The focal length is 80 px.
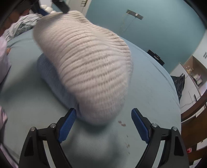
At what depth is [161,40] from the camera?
1.07 metres

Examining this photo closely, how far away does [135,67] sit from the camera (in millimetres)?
390

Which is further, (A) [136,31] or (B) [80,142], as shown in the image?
(A) [136,31]

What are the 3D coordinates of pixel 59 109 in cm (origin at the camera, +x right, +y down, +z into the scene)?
(-10.6, 5.0, 16.5)

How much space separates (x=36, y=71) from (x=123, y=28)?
5.391ft

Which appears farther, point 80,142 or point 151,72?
point 151,72

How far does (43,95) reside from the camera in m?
0.17

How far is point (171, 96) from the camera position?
1.346 ft

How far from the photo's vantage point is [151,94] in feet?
1.04

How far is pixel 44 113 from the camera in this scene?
145 millimetres

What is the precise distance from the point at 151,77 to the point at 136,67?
4.69 inches

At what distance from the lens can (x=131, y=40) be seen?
4.356 feet

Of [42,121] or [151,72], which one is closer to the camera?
[42,121]

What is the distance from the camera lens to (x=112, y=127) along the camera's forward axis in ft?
0.59

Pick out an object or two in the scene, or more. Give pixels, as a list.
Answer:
- pale blue knit garment (51, 80)

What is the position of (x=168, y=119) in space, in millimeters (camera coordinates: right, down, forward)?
(320, 152, 275)

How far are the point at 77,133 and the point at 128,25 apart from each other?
1.74 metres

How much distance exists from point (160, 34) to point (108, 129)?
1.79 meters
